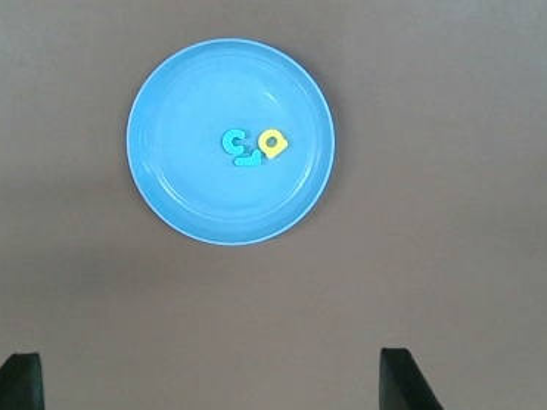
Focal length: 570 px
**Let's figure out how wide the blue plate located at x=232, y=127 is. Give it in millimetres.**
The blue plate located at x=232, y=127: about 196 mm.

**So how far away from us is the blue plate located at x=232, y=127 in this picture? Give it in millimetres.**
556 mm or so.

